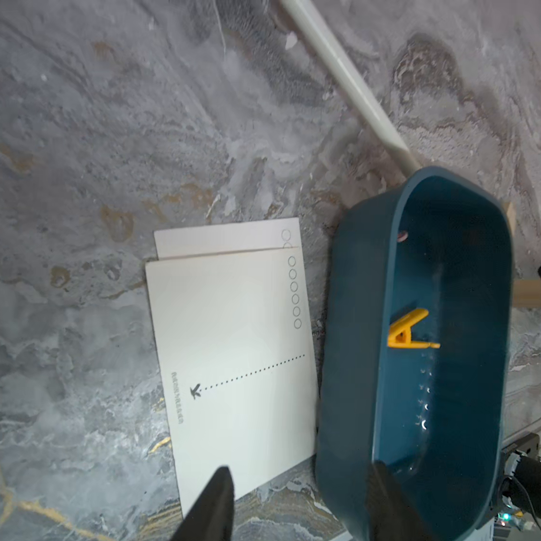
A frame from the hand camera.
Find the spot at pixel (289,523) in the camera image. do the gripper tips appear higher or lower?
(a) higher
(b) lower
a
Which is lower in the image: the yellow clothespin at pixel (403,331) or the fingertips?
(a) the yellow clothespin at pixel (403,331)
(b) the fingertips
b
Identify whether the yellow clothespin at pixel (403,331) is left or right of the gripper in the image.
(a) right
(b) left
a
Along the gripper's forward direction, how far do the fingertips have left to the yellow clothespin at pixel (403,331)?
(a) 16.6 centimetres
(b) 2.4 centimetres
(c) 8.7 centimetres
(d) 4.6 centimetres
a
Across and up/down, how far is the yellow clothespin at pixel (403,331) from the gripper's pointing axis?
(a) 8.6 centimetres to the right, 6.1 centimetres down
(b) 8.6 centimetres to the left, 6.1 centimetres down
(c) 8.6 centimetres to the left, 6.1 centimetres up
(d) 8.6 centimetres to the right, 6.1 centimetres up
a
